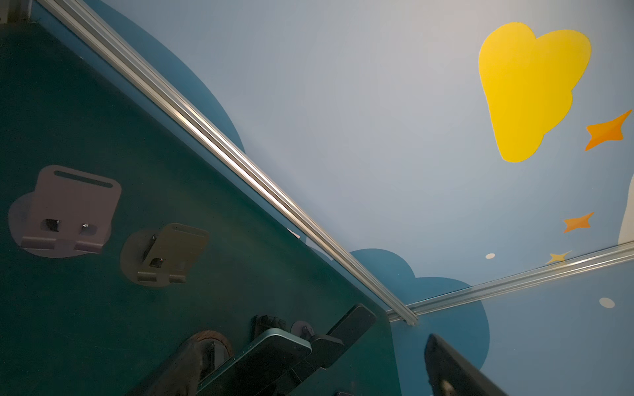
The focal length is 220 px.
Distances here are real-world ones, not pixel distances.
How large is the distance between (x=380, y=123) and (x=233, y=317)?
41.9 centimetres

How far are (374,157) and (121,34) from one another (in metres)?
0.462

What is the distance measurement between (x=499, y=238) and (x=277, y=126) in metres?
0.637

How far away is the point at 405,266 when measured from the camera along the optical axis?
0.709 meters

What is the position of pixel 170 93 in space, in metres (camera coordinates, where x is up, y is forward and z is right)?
(0.188, 0.358, -0.230)

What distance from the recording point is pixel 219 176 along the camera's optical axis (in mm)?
488

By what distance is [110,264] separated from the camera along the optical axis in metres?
0.284

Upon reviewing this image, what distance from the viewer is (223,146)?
1.345ft

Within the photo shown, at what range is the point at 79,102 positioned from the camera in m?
0.333

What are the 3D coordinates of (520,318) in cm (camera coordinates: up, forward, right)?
(-28.2, 67.0, 63.4)

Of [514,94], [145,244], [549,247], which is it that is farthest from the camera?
[549,247]

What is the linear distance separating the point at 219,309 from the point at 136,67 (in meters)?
0.369

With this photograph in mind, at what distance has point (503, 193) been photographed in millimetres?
501

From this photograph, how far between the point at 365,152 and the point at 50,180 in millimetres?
443

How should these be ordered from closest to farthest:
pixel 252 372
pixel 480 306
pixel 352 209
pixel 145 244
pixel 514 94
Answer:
1. pixel 252 372
2. pixel 145 244
3. pixel 514 94
4. pixel 352 209
5. pixel 480 306

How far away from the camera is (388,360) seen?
746 millimetres

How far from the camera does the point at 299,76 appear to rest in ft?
1.215

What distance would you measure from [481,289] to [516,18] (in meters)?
0.712

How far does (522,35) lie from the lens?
316 millimetres

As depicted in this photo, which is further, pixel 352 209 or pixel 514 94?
pixel 352 209

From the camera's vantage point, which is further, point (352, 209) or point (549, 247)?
point (549, 247)

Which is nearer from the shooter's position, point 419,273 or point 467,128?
point 467,128

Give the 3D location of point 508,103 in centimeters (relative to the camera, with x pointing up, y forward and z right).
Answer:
(18.4, 37.6, 33.3)
